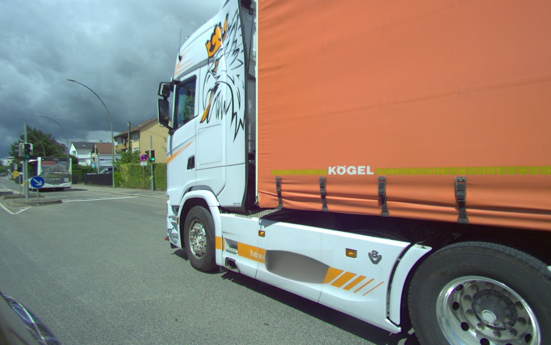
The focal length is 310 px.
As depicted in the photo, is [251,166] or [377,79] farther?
[251,166]

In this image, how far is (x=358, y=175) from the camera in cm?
261

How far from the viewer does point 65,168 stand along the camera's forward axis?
27395 mm

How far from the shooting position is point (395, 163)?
233 cm

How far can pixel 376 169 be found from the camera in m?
2.44

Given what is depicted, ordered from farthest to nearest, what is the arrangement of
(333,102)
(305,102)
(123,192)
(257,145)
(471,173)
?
(123,192) → (333,102) → (305,102) → (257,145) → (471,173)

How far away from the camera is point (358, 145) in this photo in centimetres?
296

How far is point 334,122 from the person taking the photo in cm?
507

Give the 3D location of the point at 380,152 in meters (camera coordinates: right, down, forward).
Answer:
(0.83, -0.15, 2.42)

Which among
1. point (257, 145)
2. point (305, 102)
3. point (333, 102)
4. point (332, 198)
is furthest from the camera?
point (332, 198)

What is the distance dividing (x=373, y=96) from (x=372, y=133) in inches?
11.1

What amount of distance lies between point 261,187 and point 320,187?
4.88 ft

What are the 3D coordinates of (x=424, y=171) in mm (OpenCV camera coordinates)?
(1054, -8, 2158)

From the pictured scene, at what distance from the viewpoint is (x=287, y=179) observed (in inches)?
119

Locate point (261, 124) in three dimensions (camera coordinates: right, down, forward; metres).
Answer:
(-0.16, -0.54, 3.52)

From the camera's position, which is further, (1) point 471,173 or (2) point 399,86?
(2) point 399,86

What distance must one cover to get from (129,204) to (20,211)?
429cm

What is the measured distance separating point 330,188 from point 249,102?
2.16 meters

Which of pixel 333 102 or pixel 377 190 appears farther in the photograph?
pixel 333 102

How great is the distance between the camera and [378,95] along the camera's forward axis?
2398mm

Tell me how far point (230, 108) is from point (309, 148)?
135 cm

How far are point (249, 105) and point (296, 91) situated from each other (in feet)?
2.62

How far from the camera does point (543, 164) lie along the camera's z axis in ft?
5.66
